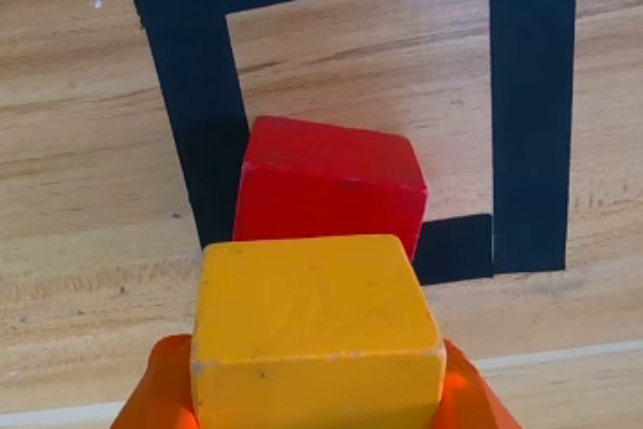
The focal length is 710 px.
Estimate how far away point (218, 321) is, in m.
0.121
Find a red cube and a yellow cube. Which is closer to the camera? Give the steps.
Red cube: pixel (316, 179), depth ≈ 15.0 cm
Yellow cube: pixel (319, 352), depth ≈ 11.4 cm
Comparison: 11.4 < 15.0
Closer to the camera: yellow cube
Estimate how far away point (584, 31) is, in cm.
16.7
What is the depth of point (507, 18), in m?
0.167
